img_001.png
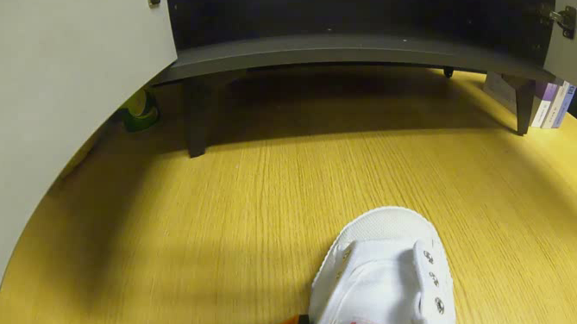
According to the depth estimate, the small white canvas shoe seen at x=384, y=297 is 10.7 centimeters from the camera.
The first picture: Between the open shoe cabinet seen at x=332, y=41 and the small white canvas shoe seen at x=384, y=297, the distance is 23.7 centimeters.
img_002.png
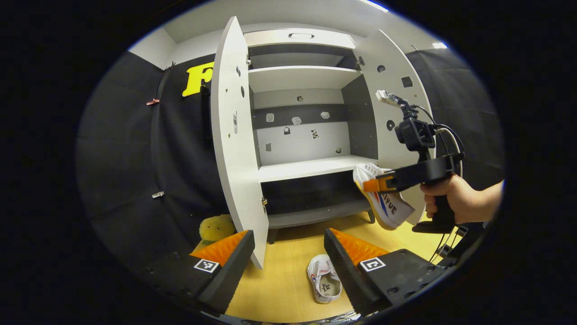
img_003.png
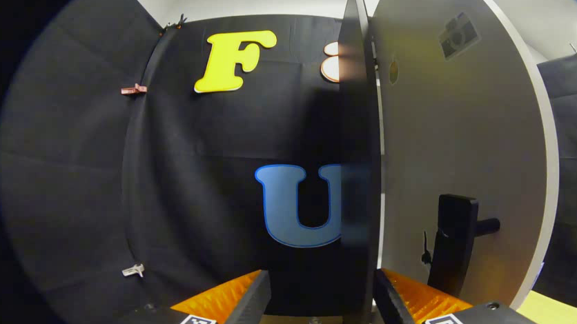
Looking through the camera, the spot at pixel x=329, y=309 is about 63.5 centimeters away.
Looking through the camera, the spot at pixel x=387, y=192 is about 30.7 centimeters away.
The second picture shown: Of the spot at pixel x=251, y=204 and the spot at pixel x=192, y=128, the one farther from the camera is the spot at pixel x=192, y=128.
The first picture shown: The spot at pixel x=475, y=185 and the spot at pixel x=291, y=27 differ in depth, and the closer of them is the spot at pixel x=475, y=185.
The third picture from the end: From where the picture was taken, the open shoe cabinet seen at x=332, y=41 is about 23.5 centimeters away.
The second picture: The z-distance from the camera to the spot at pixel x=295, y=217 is 49.2 centimeters.
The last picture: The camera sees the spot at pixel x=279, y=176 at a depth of 67.1 centimeters.
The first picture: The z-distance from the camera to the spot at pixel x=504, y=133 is 31.1 centimeters.
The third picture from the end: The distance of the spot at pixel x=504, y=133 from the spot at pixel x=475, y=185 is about 16.6 centimeters.
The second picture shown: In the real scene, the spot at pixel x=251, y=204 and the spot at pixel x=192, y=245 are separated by 88.3 centimeters, point to point.
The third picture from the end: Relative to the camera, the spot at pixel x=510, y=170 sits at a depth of 25.0 centimeters.
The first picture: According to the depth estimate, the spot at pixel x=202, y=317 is 15.5 centimeters from the camera.
